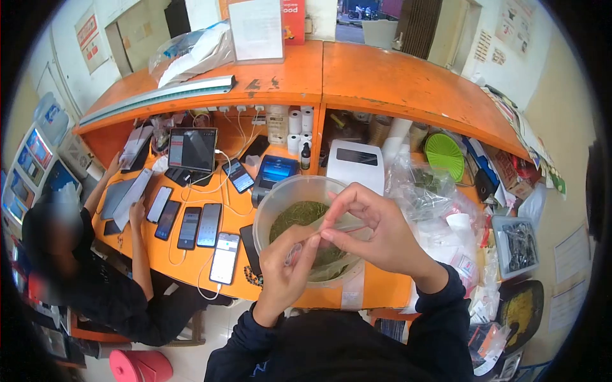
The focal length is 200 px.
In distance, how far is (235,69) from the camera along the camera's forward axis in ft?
1.462

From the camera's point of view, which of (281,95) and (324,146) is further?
(324,146)

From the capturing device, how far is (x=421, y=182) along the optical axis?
0.584 metres

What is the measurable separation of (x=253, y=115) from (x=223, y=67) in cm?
43.7

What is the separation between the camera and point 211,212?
0.642m

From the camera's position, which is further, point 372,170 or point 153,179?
point 153,179

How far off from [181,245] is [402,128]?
33.05 inches

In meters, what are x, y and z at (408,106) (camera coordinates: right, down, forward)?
(0.235, -0.182, 0.358)

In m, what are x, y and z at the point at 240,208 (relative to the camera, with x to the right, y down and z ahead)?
(-0.211, 0.064, 0.656)

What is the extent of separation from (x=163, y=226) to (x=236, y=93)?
561 millimetres

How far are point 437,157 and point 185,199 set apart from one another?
1075mm

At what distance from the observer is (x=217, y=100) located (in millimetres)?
393

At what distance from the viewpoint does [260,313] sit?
23.2 centimetres

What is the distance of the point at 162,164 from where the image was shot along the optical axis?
73.6cm

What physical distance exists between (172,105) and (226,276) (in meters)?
0.506

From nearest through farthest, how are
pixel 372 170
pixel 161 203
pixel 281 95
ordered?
pixel 281 95 → pixel 372 170 → pixel 161 203

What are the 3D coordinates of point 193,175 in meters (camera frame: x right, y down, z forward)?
(-0.449, -0.057, 0.729)

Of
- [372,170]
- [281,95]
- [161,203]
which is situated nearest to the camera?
[281,95]

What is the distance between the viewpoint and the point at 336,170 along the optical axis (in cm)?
55.4

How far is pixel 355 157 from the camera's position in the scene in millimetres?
573

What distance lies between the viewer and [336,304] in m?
0.488

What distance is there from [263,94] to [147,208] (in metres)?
0.684
